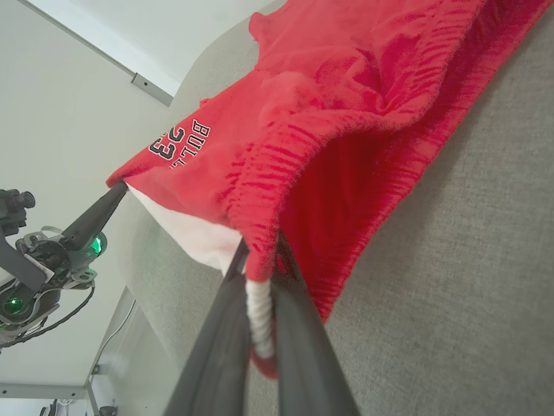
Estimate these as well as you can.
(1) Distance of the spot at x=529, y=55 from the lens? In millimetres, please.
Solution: 132
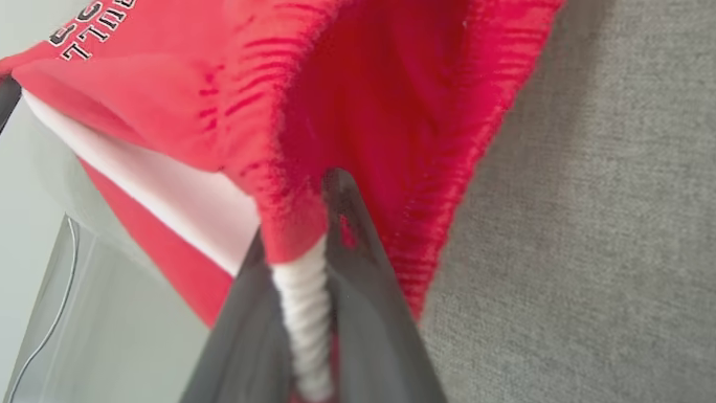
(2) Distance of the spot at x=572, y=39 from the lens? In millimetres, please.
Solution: 139
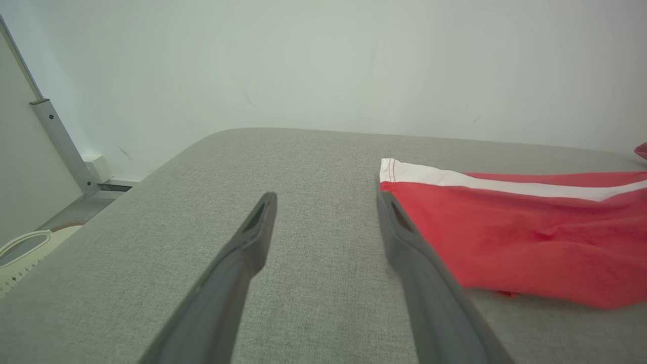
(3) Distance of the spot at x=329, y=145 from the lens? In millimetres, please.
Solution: 418
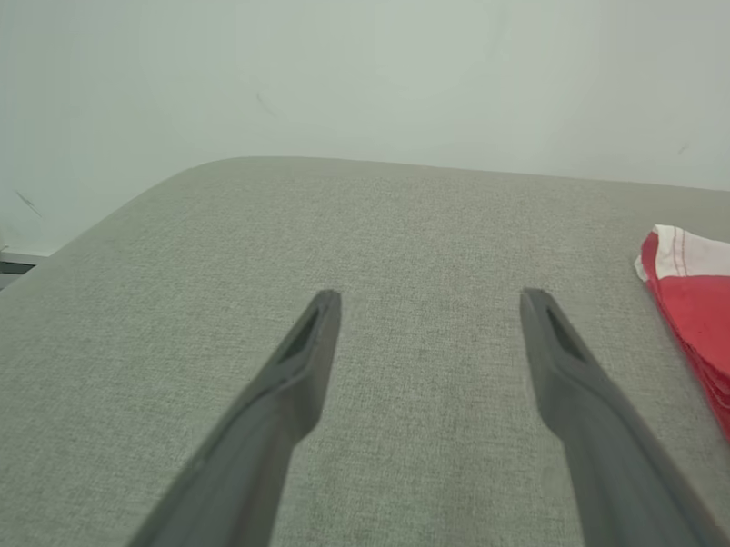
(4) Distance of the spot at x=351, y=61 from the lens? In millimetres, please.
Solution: 601
